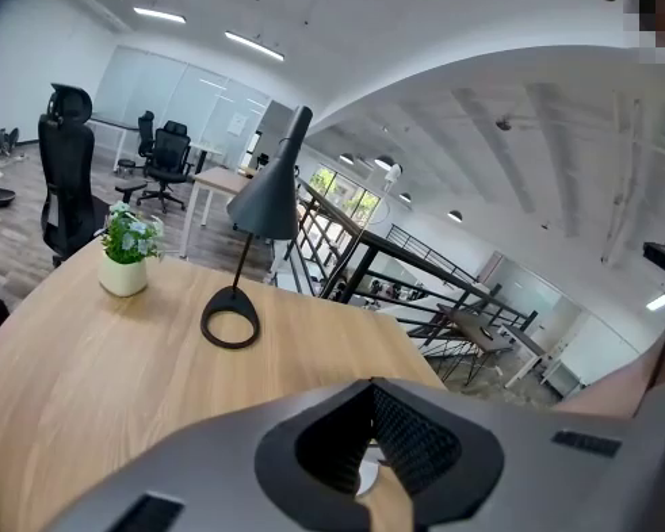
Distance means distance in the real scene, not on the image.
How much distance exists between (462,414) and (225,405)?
39.9 cm

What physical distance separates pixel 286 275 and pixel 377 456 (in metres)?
1.898

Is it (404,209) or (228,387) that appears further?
(404,209)

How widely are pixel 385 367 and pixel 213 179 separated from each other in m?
2.008

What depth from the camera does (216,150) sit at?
400.7cm

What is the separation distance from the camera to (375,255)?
128.6 centimetres

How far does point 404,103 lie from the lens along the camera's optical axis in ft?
11.026

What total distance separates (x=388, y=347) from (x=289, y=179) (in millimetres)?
632

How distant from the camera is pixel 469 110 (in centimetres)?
244.6

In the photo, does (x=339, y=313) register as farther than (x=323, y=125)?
No

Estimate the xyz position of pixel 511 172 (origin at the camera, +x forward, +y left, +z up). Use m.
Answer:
(2.989, -3.528, 1.975)

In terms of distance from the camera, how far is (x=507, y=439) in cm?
3.4

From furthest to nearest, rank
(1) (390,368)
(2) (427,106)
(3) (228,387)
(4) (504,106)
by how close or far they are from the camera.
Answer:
(2) (427,106), (4) (504,106), (1) (390,368), (3) (228,387)

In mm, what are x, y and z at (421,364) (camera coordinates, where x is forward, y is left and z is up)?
(677, -332, -380)

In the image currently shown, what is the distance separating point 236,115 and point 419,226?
575.2cm

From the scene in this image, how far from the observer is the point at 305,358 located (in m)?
0.500

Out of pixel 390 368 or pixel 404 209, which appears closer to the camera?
pixel 390 368

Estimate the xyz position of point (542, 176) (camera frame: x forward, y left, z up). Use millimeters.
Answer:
(2339, -3650, 1684)

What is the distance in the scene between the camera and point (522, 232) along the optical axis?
3.900 m

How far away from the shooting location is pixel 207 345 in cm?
40.1

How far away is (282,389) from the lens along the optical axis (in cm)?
39.2

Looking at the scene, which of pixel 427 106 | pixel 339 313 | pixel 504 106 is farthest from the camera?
pixel 427 106

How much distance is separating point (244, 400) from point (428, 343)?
239.8cm
